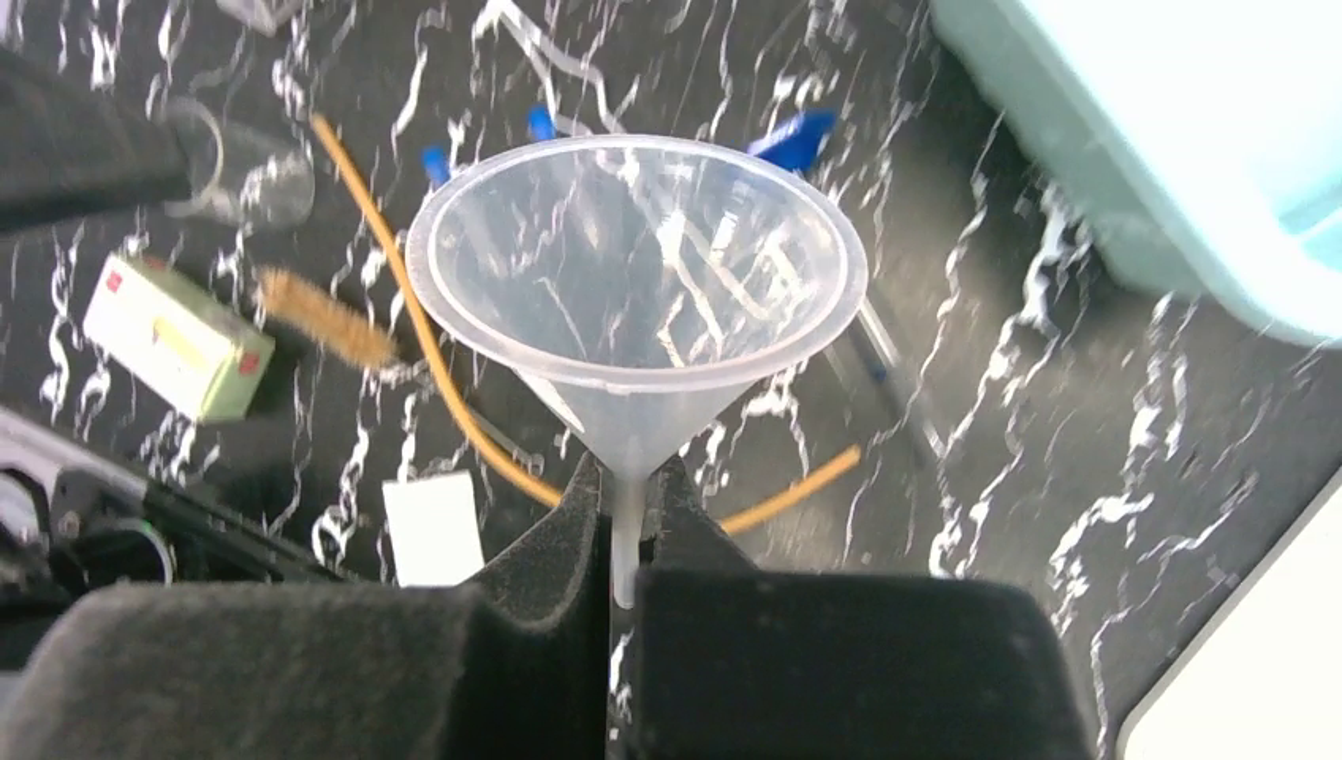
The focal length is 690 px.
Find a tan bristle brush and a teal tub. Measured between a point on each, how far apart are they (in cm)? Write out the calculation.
Tan bristle brush: pixel (299, 304), depth ≈ 39.9 cm
Teal tub: pixel (1227, 189), depth ≈ 16.9 cm
Offset across the image ≈ 35.6 cm
Depth offset = 39.9 − 16.9 = 23.0 cm
Straight-line distance = √(offset across the image² + depth offset²) = √(35.6² + 23.0²) = 42.4 cm
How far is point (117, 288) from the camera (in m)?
0.422
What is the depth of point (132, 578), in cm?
42.2
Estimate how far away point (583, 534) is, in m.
0.095
